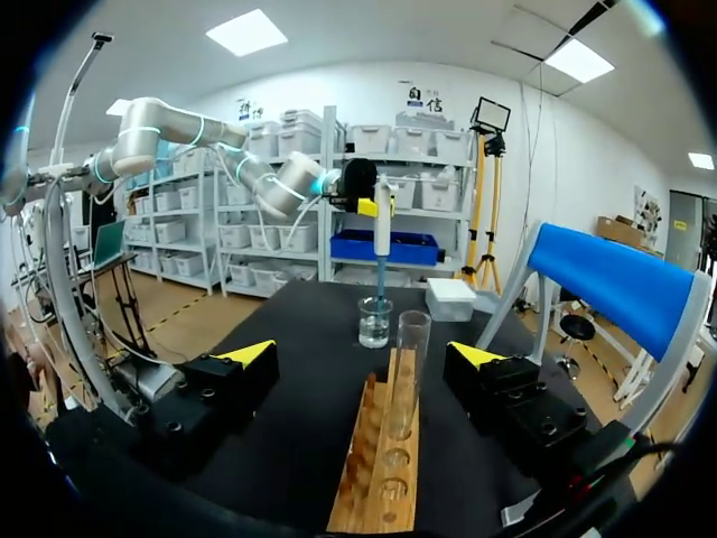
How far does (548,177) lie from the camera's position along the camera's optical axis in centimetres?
193.1

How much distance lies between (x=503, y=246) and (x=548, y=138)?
1.45 metres

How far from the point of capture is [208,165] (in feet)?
6.54

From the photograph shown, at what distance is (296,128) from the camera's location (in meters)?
1.69

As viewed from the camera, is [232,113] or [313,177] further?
[232,113]

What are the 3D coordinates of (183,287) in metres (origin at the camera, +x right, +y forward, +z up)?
(-2.268, 2.333, -0.325)

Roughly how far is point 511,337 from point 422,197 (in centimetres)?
140.9

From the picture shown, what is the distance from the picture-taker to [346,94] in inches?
80.07

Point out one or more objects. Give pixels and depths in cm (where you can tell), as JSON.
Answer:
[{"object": "rack", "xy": [382, 465]}, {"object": "tube", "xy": [410, 365], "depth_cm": 14.5}]

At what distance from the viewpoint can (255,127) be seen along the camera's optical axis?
175.4 cm

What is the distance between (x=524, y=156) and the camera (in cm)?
192.4

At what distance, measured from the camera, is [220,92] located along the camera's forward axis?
2.14 m

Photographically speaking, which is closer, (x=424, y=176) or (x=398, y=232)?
(x=424, y=176)

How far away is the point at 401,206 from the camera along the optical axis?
1.72 meters

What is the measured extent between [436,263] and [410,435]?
1.71 meters

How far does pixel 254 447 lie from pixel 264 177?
591 mm

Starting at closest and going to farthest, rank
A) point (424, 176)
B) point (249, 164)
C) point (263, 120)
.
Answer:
1. point (249, 164)
2. point (424, 176)
3. point (263, 120)

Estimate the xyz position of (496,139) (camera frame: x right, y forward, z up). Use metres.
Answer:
(1.082, 1.510, 0.990)
